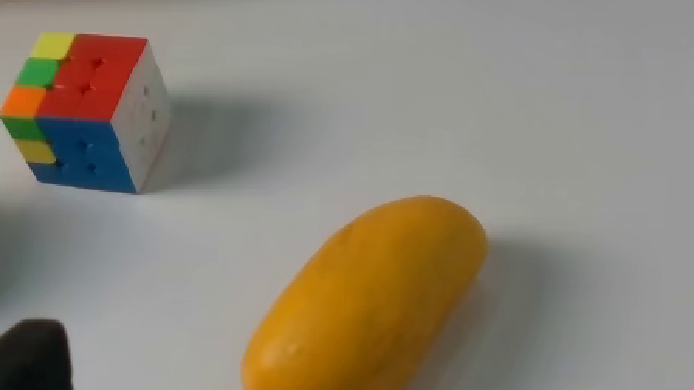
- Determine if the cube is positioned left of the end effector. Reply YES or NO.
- YES.
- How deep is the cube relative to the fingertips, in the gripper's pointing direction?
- ~30 centimeters.
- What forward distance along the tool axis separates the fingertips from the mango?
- ~18 centimeters.
